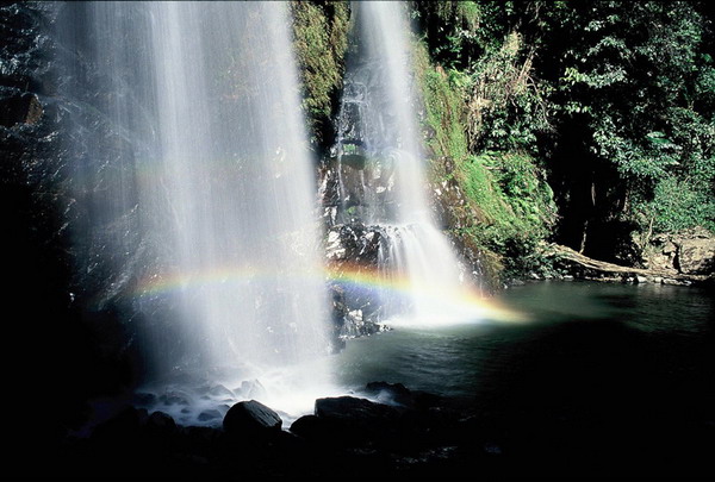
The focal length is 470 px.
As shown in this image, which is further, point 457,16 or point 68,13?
point 457,16

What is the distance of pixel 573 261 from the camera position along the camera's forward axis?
609 inches

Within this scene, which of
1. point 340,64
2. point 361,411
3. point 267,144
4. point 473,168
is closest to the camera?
point 361,411

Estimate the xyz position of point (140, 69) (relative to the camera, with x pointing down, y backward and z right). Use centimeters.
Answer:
(-274, -757, -347)

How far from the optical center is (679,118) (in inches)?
669

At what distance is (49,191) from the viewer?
617 centimetres

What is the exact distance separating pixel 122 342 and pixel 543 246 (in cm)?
1305

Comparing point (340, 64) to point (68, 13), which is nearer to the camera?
point (68, 13)

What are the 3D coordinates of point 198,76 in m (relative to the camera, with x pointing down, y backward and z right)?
(-2.96, -8.53, -2.86)

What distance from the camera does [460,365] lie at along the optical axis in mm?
7602

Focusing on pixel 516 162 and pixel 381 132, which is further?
pixel 516 162

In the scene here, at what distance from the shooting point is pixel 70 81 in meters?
6.62

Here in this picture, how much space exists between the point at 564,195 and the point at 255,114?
41.7 ft

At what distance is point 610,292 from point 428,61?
10120 millimetres

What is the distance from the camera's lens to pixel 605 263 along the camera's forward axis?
15391mm

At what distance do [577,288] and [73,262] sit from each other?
12.9 meters

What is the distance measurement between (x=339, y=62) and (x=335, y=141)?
1944 mm

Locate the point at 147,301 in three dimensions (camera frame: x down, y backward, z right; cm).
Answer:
(91, -713, -316)

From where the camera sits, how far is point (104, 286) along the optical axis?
6.67 metres

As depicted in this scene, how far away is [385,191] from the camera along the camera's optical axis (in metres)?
12.9

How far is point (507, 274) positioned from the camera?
49.0ft

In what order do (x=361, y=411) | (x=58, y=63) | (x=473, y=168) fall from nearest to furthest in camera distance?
(x=361, y=411), (x=58, y=63), (x=473, y=168)

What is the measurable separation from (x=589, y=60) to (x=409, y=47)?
6202 millimetres
